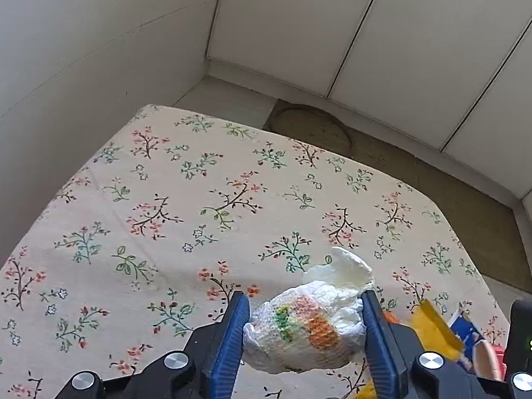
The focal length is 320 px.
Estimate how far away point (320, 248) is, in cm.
32.7
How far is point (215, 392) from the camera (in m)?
0.070
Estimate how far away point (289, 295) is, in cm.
11.1
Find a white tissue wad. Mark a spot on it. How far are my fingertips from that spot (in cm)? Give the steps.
Where the fingertips would meet: at (306, 305), depth ≈ 13.1 cm
White tissue wad: at (310, 326), depth ≈ 10.1 cm
Forward = object depth − fingertip depth = 10.1 − 13.1 = -3.0 cm
Right of the fingertips ≈ 0.2 cm
Down from the fingertips ≈ -0.1 cm
Straight-line distance = √(forward² + right² + down²) = √((-3.0)² + 0.2² + (-0.1)²) = 3.0 cm
